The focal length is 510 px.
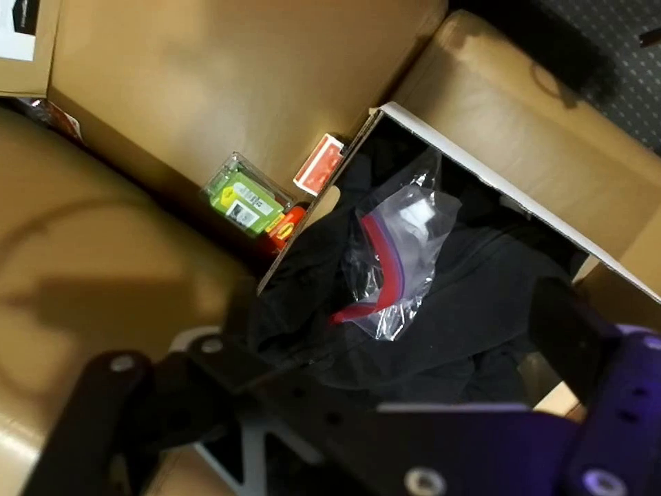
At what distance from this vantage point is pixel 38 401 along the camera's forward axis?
1.430 feet

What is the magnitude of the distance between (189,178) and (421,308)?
42.0 centimetres

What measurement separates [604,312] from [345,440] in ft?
2.276

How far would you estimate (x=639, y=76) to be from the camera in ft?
3.665

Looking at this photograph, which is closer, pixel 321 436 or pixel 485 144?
pixel 321 436

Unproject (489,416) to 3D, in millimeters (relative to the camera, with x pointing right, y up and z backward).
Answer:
(30, -32, -98)

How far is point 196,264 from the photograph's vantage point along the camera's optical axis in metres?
0.700

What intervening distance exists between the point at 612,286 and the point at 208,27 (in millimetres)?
656

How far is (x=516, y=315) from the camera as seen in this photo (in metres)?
0.550

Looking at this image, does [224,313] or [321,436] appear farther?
[224,313]

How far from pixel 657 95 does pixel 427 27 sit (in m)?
0.689

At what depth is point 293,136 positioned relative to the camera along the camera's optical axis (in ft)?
2.504

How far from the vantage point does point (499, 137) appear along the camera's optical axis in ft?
2.480

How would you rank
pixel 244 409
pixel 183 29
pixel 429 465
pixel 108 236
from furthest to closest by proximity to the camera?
pixel 183 29 > pixel 108 236 > pixel 244 409 > pixel 429 465

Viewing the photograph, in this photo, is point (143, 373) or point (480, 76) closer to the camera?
point (143, 373)

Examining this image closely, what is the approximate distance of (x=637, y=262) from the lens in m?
0.803

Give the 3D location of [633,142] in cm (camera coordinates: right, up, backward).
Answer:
(45.4, 15.8, -78.5)

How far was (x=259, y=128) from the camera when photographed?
2.487 feet

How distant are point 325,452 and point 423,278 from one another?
513 mm

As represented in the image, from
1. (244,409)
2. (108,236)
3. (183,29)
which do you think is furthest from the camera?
(183,29)

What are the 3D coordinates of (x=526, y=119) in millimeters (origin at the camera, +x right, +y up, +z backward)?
(283, 186, -750)

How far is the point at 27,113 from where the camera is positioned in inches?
29.67

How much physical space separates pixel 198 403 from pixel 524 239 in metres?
0.538
